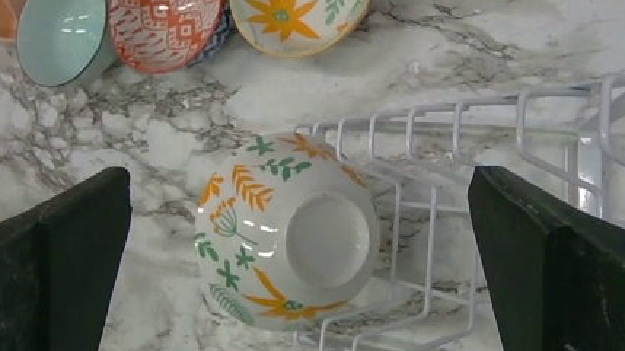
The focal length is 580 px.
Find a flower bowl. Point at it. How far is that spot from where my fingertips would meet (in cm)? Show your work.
Where the fingertips would meet: pixel (299, 175), depth ~ 14.9 cm
Flower bowl: pixel (286, 226), depth ~ 30.3 cm
Ahead = object depth - fingertip depth = 30.3 - 14.9 = 15.4 cm
Right of the fingertips ~ -1.4 cm
Down from the fingertips ~ 4.6 cm
Straight-line distance = sqrt(ahead**2 + right**2 + down**2) = sqrt(15.4**2 + (-1.4)**2 + 4.6**2) = 16.1 cm
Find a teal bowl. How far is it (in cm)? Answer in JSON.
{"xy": [63, 37], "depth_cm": 54.4}
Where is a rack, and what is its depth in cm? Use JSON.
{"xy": [577, 139], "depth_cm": 37.4}
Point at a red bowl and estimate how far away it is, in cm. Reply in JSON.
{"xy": [166, 3], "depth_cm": 51.6}
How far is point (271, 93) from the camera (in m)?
0.477
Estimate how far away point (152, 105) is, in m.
0.527
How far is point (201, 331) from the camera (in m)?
0.467
